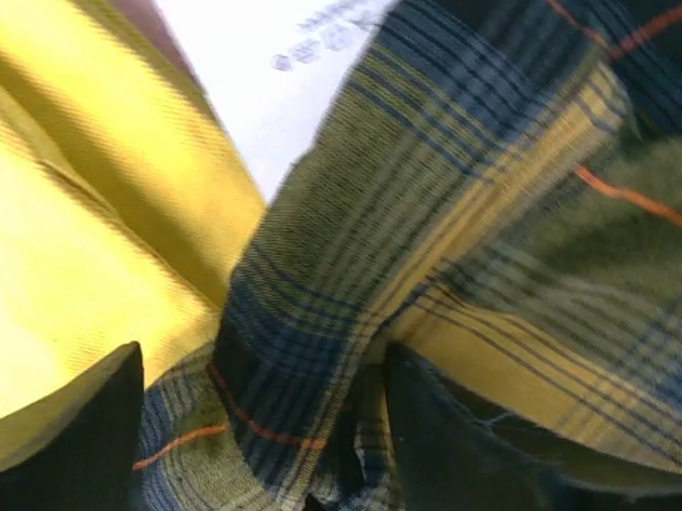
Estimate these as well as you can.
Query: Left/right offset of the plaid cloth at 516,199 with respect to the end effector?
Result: Maybe 5 cm to the right.
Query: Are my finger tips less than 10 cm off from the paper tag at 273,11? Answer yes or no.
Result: Yes.
